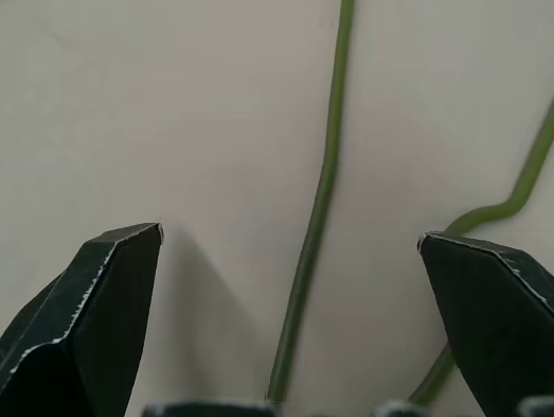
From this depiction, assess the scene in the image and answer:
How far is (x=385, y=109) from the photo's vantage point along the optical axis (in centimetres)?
12.5

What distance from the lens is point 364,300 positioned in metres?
0.106

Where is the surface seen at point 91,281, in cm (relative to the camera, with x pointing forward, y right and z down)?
(6.3, -2.9, 1.1)

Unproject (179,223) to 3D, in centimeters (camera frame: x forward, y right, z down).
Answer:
(11.3, -2.7, 0.4)

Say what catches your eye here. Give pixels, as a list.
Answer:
- hanger wire (324, 173)

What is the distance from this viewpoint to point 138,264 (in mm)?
80

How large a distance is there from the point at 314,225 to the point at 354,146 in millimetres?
26

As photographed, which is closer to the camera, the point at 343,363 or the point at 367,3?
the point at 343,363

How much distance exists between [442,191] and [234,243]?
0.059 meters

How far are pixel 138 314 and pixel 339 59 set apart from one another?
9.5 cm

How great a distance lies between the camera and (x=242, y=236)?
0.368 ft

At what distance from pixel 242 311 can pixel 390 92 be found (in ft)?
0.254

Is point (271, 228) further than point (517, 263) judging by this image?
Yes

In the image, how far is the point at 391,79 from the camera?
0.421ft

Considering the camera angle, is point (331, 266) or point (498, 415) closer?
point (498, 415)

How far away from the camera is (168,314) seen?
0.345 ft

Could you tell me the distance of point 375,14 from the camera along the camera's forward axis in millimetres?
135

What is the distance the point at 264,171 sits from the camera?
0.119 m
